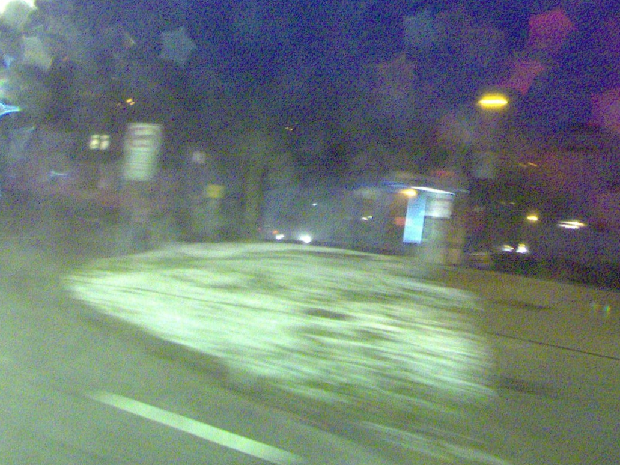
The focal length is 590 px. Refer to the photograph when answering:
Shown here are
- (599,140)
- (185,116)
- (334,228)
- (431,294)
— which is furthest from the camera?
(599,140)

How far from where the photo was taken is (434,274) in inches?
593

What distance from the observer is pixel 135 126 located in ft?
50.8

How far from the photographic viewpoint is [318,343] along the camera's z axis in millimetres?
7618

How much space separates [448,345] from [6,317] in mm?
6203

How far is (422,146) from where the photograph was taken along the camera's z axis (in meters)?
80.7

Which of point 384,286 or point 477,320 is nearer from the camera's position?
point 477,320

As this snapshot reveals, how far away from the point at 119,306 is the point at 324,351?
12.1ft

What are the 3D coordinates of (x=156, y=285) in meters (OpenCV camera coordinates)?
(-3.13, 1.03, 11.74)

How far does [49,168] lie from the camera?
48.9 m

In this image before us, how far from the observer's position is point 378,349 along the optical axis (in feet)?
25.1

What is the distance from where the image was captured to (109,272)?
14452 mm

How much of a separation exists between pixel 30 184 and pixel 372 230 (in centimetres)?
3679

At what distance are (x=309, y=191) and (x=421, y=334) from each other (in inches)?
665

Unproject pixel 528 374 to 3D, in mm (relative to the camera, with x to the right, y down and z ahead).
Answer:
(2563, 1619, 7458)

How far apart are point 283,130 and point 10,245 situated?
11.7 meters

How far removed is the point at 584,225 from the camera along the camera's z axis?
46862mm

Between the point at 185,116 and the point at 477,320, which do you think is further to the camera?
the point at 185,116

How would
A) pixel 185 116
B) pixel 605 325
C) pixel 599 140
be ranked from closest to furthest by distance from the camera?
pixel 605 325
pixel 185 116
pixel 599 140

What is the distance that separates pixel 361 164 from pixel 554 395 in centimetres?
7487

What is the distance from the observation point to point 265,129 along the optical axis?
2960 centimetres

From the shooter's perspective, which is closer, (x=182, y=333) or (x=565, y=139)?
(x=182, y=333)

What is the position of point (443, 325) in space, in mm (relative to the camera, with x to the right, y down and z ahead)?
(2049, 1409, 9668)
